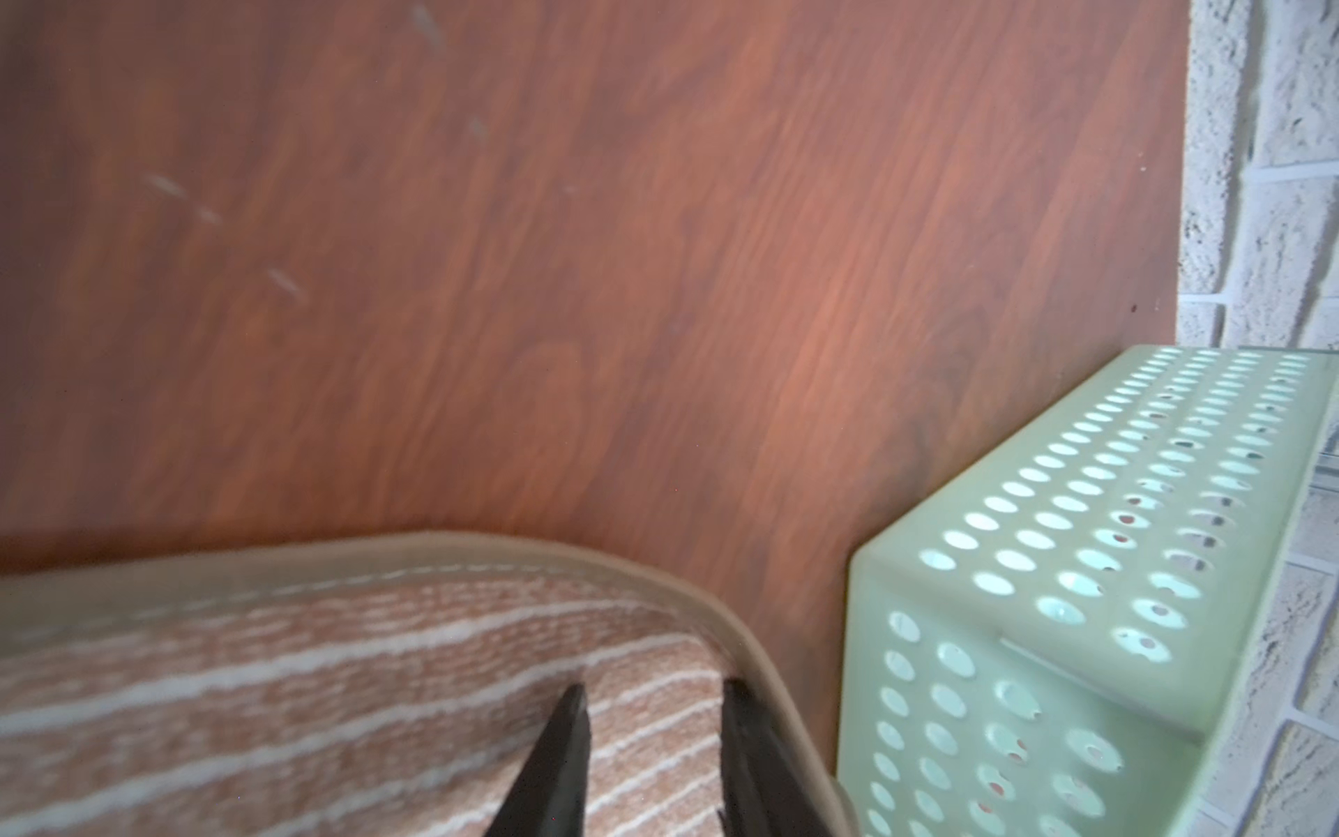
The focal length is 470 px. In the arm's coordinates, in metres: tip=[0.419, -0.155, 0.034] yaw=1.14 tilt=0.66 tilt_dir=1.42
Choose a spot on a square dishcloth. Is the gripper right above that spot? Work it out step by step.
Square dishcloth: pixel (290, 688)
Going straight down, the gripper lands at: (645, 670)
Offset right in the picture ≈ -0.056 m
Offset up in the picture ≈ 0.026 m (measured parallel to the ground, though from here the point appears below the landing spot)
Picture right, in the arm's axes = (cos(yaw), sin(yaw)) = (cos(1.14), sin(1.14)) = (0.418, 0.909)
Picture up, in the arm's axes = (-sin(yaw), cos(yaw)) = (-0.909, 0.418)
Move = offset right × picture right + offset up × picture up = -0.056 × (0.418, 0.909) + 0.026 × (-0.909, 0.418) = (-0.047, -0.040) m
Goal = tip + move = (0.419, -0.155) + (-0.047, -0.040) = (0.372, -0.195) m
Distance to move = √((-0.047)² + (-0.040)²) = 0.062 m
Lined up (within 0.02 m)? 0.062 ≥ 0.02, so no
